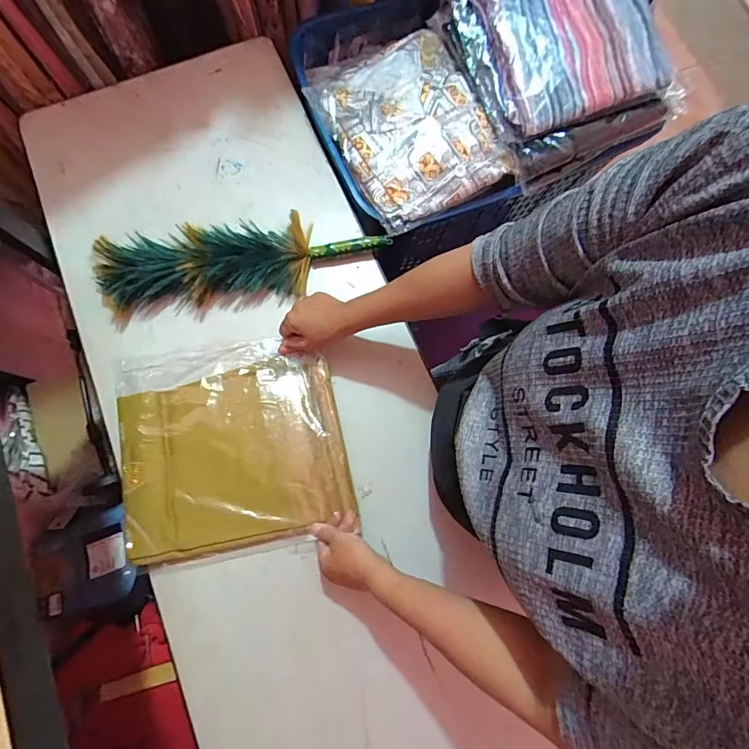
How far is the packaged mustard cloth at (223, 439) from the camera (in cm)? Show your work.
Edge pixels: (122, 477), (344, 440)
Physical span ≈ 30.3 cm
Span in pixels = √((344 − 122)² + (477 − 440)²) = 225 px
Focal length ≈ 420 px
Depth = focal length × physical span ÷ span in pixels = 420 × 30.3 ÷ 225 = 56.6 cm
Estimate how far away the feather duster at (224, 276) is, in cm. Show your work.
Edge pixels: (97, 285), (392, 238)
Physical span ≈ 43.2 cm
Span in pixels = √((392 − 97)² + (285 − 238)²) = 299 px
Depth = focal length × physical span ÷ span in pixels = 420 × 43.2 ÷ 299 = 60.7 cm
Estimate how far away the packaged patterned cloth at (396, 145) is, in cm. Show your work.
Edge pixels: (363, 55), (452, 207)
Physical span ≈ 28.0 cm
Span in pixels = √((452 − 363)² + (207 − 55)²) = 176 px
Depth = focal length × physical span ÷ span in pixels = 420 × 28.0 ÷ 176 = 66.8 cm
